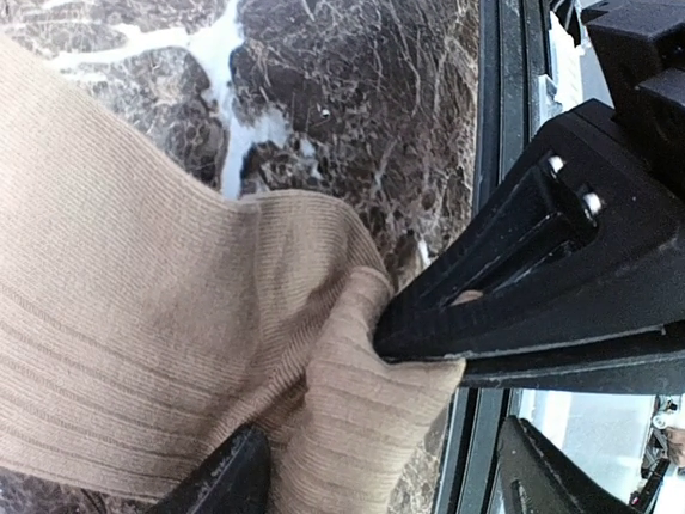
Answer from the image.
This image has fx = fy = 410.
<question>To get the tool pointing straight at the plain tan ribbed sock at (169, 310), which way do I go and by how much? Answer in cm.</question>
<answer>left by 4.7, up by 3.7</answer>
